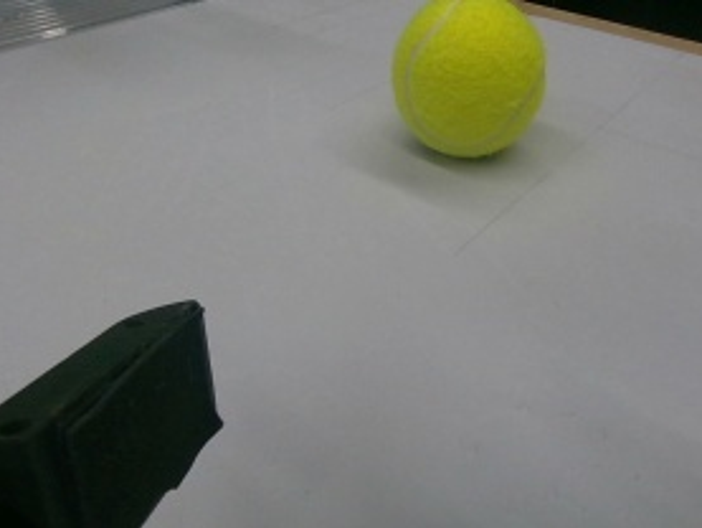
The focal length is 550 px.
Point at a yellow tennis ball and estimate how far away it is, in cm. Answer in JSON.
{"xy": [467, 69], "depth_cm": 20.8}
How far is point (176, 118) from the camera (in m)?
0.269
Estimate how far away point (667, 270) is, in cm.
20.0
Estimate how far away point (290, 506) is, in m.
0.130
